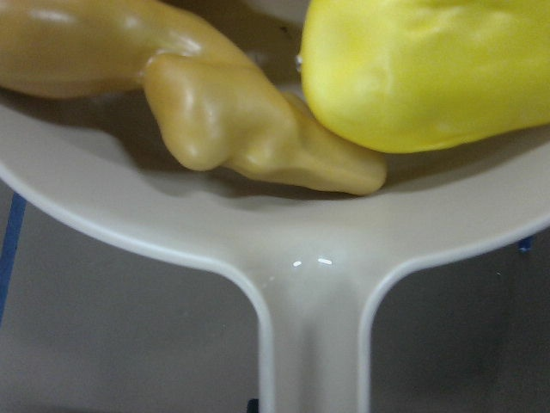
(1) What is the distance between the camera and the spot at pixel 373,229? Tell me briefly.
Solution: About 12.9 centimeters from the camera.
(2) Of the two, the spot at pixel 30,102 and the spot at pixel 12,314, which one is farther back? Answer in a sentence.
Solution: That would be the spot at pixel 12,314.
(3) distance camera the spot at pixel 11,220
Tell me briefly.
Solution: Estimated at 29.8 centimeters.
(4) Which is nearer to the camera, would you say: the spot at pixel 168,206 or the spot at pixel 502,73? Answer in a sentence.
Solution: It looks like the spot at pixel 502,73 is nearer.
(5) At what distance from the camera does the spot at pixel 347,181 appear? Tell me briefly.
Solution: Roughly 13.6 centimeters.
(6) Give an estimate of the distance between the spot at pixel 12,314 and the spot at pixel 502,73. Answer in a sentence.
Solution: It comes to 34.2 centimeters.
